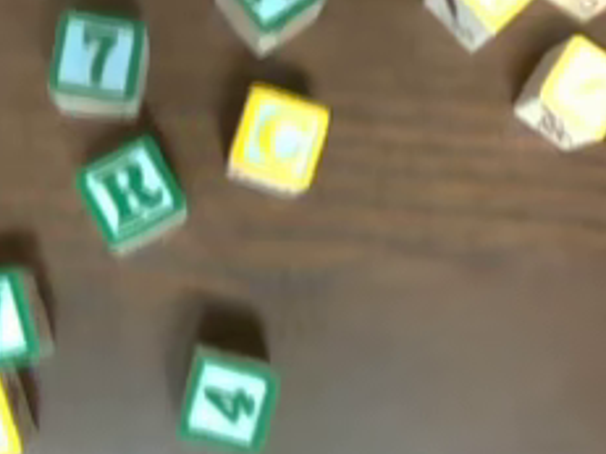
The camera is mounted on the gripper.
Operator: Relative to the yellow-faced cube at (284, 122), how far left/right, up/down and forward/back is the green-framed cube at (132, 195), using the camera's directions? Give it in inches.
Robot: left: 2.0 inches, down: 1.0 inches, back: 0.4 inches
Operator: Is the yellow-faced cube at (284, 122) narrow enough for the robot's fingers, which open to 2 inches? Return a boolean.
Robot: true
Operator: Is the green-framed cube at (132, 195) wider than 0.5 inches in width? Return a boolean.
Robot: true
